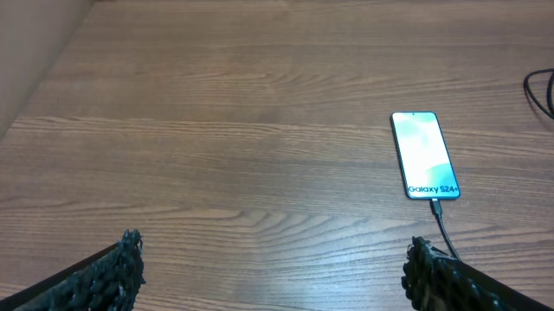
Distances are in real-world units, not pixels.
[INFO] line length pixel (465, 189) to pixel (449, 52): 30.9 cm
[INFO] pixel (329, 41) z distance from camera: 60.0 cm
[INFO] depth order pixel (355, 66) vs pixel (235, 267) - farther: pixel (355, 66)
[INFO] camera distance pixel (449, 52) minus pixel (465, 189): 14.9 cm
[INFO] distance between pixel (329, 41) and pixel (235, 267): 48.5 cm
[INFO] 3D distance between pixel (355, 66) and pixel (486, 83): 24.3 cm
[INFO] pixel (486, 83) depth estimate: 51.9 cm
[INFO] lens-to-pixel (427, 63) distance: 55.2 cm
